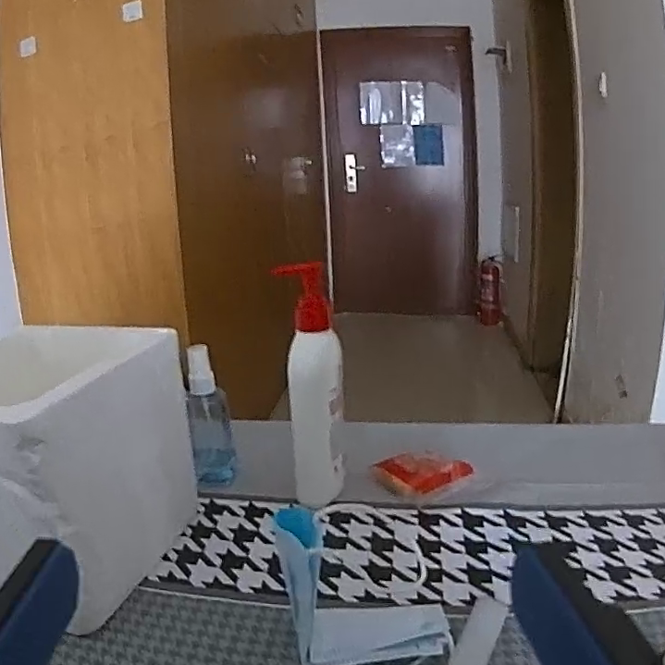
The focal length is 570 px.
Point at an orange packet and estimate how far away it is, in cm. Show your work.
Position in the image: (422, 474)
Endpoints: (372, 474), (468, 478)
Size in the image = √((468 - 372)² + (478 - 474)²) = 96 px
Real size ≈ 8.4 cm
Distance = focal length × real size / size in the image = 570 × 8.4 / 96 = 49.9 cm
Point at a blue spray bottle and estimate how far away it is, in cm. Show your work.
Position in the image: (206, 432)
Endpoints: (200, 344), (218, 486)
Size in the image = √((218 - 200)² + (486 - 344)²) = 143 px
Real size ≈ 13.2 cm
Distance = focal length × real size / size in the image = 570 × 13.2 / 143 = 52.6 cm
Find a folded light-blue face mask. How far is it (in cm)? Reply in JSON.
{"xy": [367, 635], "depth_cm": 31.1}
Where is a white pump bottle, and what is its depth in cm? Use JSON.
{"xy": [314, 414], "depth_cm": 44.2}
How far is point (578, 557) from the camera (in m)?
0.375
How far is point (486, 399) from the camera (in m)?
2.519
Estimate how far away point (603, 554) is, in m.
0.373
